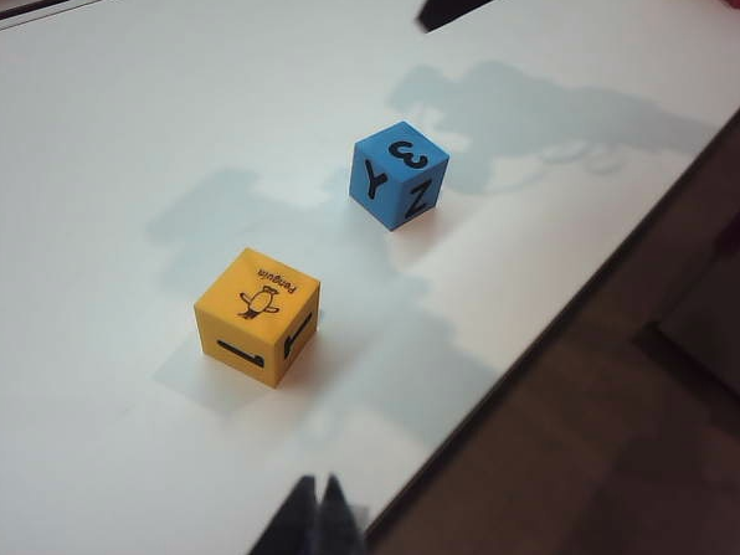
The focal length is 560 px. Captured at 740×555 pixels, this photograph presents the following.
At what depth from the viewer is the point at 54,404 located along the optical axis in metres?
0.311

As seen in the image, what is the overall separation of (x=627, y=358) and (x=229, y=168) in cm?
110.5

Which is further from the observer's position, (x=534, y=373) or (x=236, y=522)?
(x=534, y=373)

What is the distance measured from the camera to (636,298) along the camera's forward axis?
1.385 m

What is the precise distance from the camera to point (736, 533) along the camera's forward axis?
41.25 inches

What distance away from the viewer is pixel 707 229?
1580 mm

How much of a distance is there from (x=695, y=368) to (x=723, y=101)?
84.6 cm

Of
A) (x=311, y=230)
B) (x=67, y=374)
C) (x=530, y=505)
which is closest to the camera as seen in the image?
(x=67, y=374)

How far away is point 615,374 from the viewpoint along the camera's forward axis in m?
1.236

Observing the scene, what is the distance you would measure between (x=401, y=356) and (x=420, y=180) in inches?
5.03

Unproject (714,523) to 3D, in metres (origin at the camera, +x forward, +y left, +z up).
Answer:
(1.053, -0.644, -0.460)

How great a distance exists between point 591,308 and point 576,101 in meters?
0.876

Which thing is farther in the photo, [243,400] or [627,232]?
[627,232]

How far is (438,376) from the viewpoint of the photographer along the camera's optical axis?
13.85 inches

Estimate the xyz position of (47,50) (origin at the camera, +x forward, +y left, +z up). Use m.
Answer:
(0.512, 0.291, 0.205)

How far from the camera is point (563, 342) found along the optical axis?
50.18 inches

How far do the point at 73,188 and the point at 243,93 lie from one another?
17.3 centimetres

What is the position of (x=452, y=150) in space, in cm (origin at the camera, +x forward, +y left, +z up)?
(49.6, -7.3, 11.2)

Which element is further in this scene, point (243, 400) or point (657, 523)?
point (657, 523)

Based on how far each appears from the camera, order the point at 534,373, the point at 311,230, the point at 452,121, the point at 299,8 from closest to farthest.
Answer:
1. the point at 311,230
2. the point at 452,121
3. the point at 299,8
4. the point at 534,373

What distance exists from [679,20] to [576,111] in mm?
307

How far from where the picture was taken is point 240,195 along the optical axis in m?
0.428

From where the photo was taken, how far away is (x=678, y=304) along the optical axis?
50.45 inches
